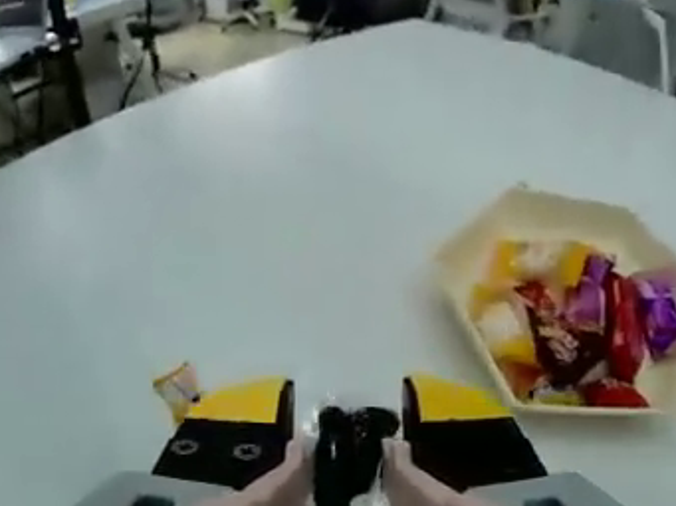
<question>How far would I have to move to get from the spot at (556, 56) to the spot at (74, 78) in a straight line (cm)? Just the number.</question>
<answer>101.5</answer>
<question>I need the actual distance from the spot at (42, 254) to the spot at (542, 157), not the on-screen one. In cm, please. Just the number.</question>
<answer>51.0</answer>
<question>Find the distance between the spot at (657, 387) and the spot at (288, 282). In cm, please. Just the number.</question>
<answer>26.0</answer>
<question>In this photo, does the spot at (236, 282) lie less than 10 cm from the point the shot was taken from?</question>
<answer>nope</answer>
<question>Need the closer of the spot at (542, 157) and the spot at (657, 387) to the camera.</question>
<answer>spot at (657, 387)</answer>
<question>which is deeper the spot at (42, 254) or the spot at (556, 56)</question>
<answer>spot at (556, 56)</answer>
